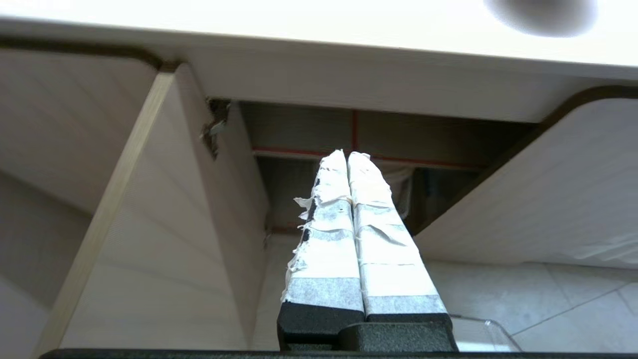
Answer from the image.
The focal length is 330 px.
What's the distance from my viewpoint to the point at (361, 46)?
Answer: 26.1cm
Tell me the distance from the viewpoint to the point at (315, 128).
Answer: 71.0cm
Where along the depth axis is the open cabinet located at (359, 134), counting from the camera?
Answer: 71.6cm
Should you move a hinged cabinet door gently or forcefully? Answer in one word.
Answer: Gently
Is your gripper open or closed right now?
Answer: It's closed.
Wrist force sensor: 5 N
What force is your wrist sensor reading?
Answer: 5 N
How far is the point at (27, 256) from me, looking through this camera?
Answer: 67.1cm
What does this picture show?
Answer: My gripper, its fingers wrapped in pale, frayed tape, is in front of a cabinet with its light-coloured doors open, beneath a white surface.
